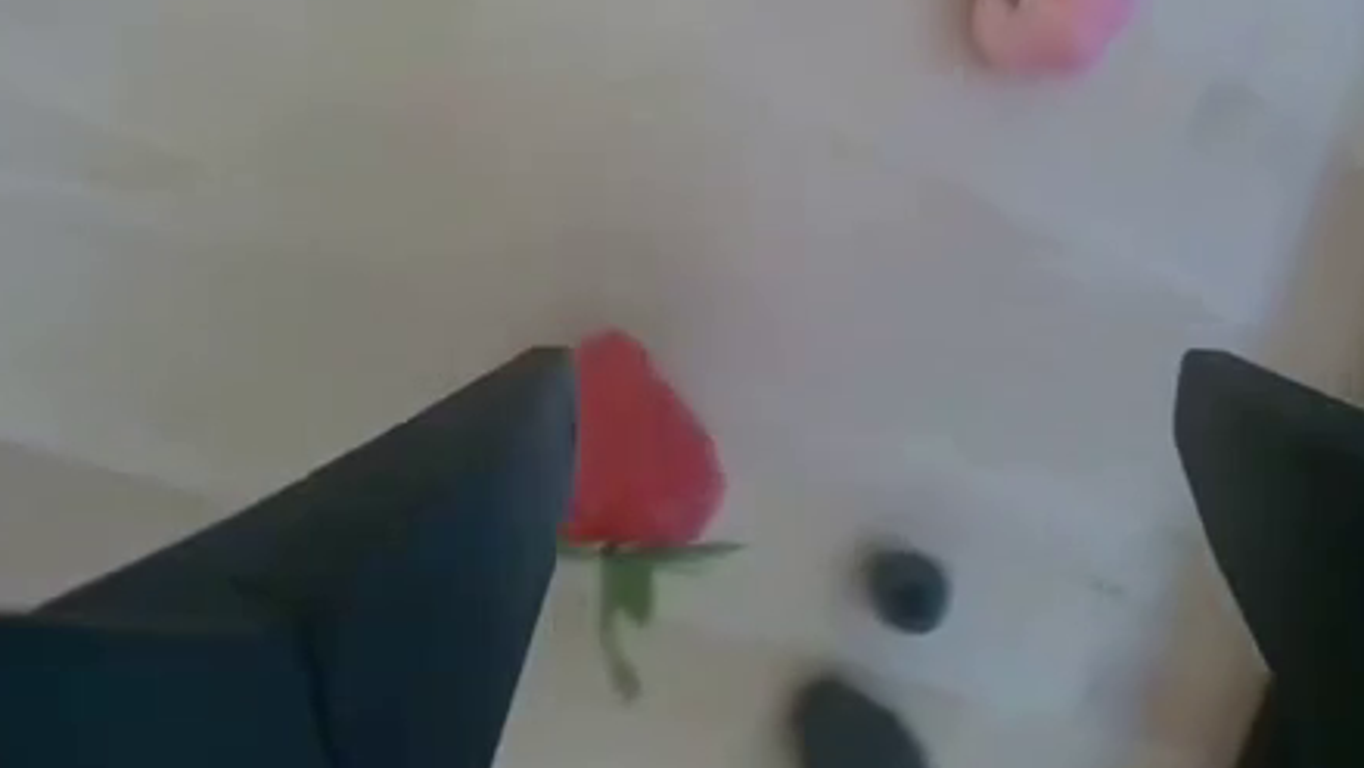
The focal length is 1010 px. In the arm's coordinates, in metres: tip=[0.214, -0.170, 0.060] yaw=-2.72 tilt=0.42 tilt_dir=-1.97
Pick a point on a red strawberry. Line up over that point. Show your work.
Red strawberry: pixel (635, 458)
Where the gripper would land: (738, 312)
Offset right in the picture ≈ -0.020 m
Offset up in the picture ≈ -0.022 m
Picture right, in the arm's axes = (cos(yaw), sin(yaw)) = (cos(-2.72), sin(-2.72)) = (-0.912, -0.409)
Picture up, in the arm's axes = (-sin(yaw), cos(yaw)) = (0.409, -0.912)
Move = offset right × picture right + offset up × picture up = -0.020 × (-0.912, -0.409) + (-0.022) × (0.409, -0.912) = (0.009, 0.028) m
New position = tip + move = (0.214, -0.170) + (0.009, 0.028) = (0.223, -0.142) m
Distance to move = √(0.009² + 0.028²) = 0.029 m
Lined up before moving (within 0.02 m)? 0.029 ≥ 0.02, so no
